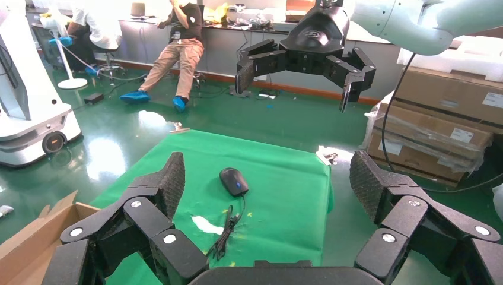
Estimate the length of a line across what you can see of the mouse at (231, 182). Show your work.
Real size ≈ 5.7 cm
Endpoints: (225, 187), (243, 175)
Size in pixels = √((243 − 225)² + (187 − 175)²) = 22 px
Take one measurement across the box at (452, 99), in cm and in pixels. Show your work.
Real size ≈ 29.5 cm
Endpoints: (447, 120), (460, 73)
Size in pixels = √((460 − 447)² + (120 − 73)²) = 49 px
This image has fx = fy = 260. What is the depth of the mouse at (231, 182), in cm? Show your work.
Depth = focal length × real size / size in pixels = 260 × 5.7 / 22 = 67.4 cm
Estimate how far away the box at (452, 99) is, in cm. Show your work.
Depth = focal length × real size / size in pixels = 260 × 29.5 / 49 = 156.5 cm
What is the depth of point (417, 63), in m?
1.72
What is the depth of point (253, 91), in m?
3.28
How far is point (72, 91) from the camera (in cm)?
309.0
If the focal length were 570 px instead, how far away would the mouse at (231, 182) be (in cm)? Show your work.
Depth = focal length × real size / size in pixels = 570 × 5.7 / 22 = 147.7 cm
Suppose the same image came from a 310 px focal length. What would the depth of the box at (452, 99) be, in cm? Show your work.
Depth = focal length × real size / size in pixels = 310 × 29.5 / 49 = 186.6 cm
